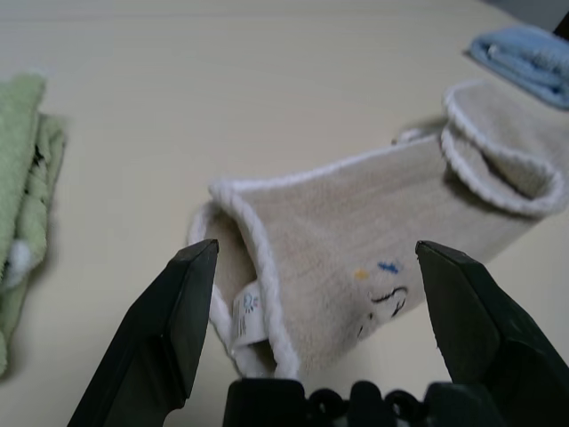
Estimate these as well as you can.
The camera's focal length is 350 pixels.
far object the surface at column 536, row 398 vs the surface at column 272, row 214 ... The surface at column 272, row 214
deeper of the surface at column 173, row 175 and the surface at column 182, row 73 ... The surface at column 182, row 73
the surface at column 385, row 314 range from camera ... 0.190 metres
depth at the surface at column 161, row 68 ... 0.326 metres
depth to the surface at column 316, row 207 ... 0.224 metres
